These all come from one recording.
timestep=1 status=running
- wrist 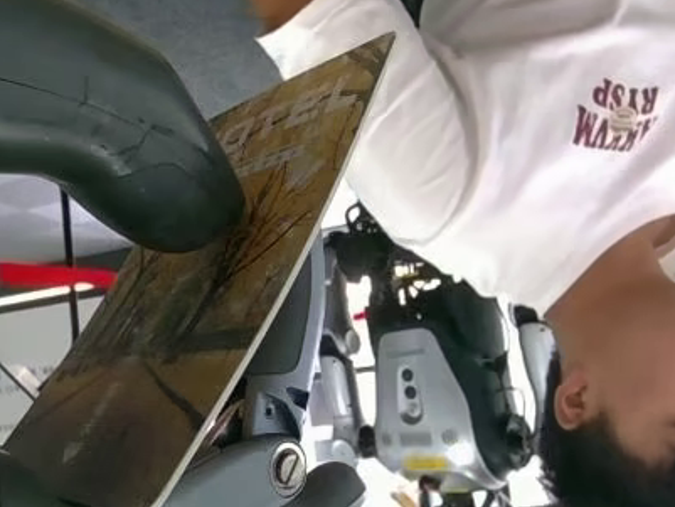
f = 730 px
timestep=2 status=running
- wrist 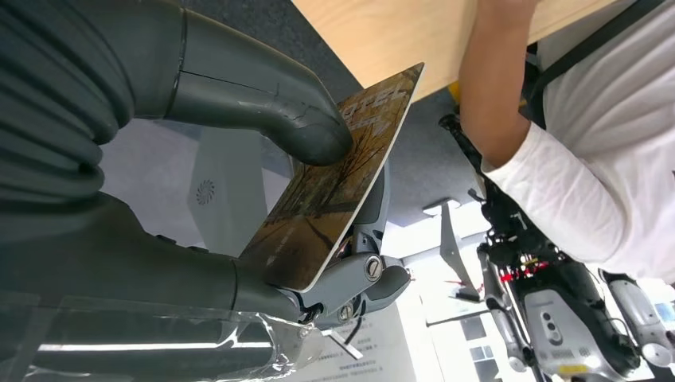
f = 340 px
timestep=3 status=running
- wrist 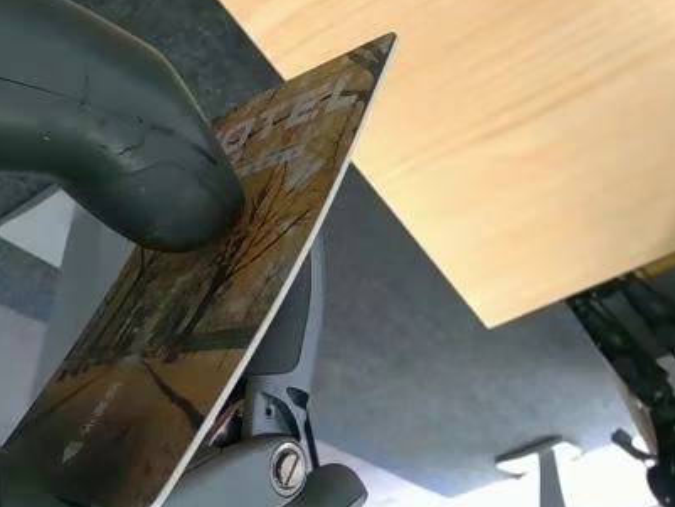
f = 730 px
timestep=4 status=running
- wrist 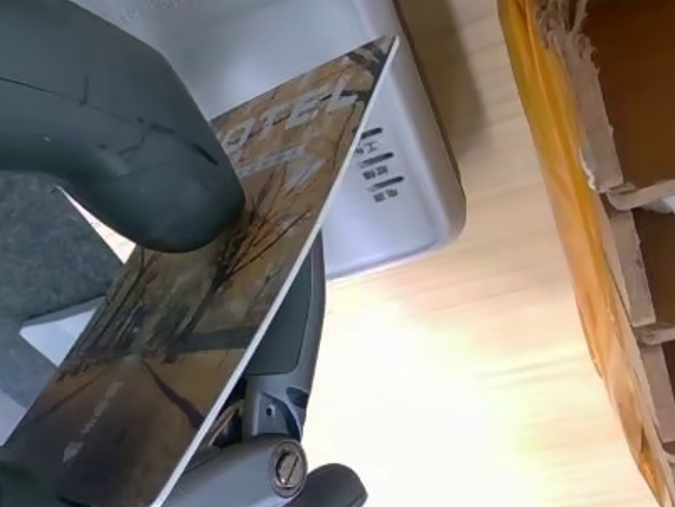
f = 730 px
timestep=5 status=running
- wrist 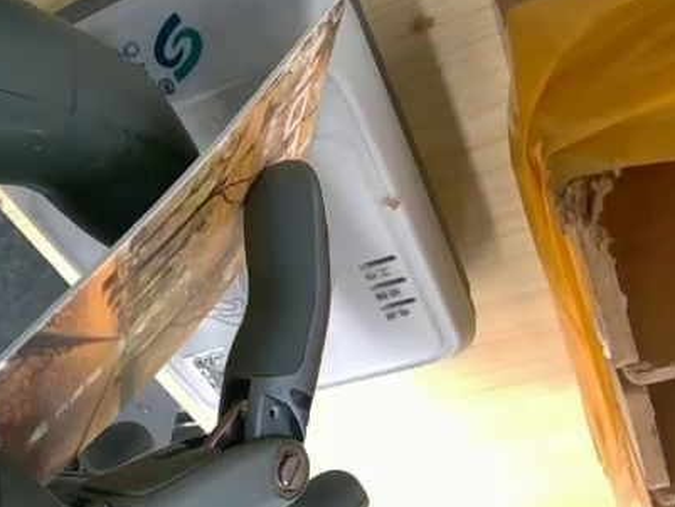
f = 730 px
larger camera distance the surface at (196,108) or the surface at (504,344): the surface at (504,344)
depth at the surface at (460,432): 0.9 feet
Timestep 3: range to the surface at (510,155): 1.3 feet
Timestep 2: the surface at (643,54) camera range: 1.8 feet
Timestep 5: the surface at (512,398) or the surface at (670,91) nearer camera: the surface at (670,91)
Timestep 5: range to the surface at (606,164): 0.4 feet
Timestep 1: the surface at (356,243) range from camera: 5.8 feet
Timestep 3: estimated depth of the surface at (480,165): 1.3 feet
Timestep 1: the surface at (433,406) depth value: 5.0 feet
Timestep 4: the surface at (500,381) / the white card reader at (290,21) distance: 0.6 feet
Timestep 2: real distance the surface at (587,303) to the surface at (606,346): 0.5 feet
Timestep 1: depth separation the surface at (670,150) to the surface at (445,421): 2.5 feet
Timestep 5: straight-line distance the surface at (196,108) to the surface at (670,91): 0.3 feet
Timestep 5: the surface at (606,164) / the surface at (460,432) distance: 0.6 feet
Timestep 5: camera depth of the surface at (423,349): 0.6 feet
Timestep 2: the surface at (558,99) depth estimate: 2.2 feet
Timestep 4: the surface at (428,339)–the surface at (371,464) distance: 0.3 feet
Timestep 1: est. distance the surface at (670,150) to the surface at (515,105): 0.5 feet
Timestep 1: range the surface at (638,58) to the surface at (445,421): 3.1 feet
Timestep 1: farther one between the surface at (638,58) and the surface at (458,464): the surface at (458,464)
